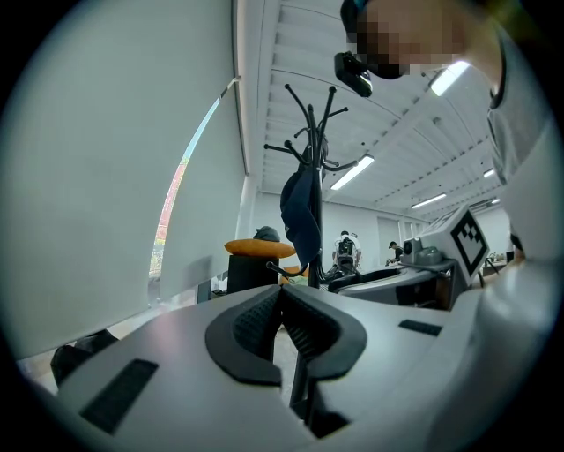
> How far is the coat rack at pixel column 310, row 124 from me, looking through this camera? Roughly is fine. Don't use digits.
Four hundred forty-two millimetres
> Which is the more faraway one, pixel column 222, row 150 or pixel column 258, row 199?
Pixel column 258, row 199
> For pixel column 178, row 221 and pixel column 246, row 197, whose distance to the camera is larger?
Pixel column 246, row 197
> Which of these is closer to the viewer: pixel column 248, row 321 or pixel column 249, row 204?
Pixel column 248, row 321
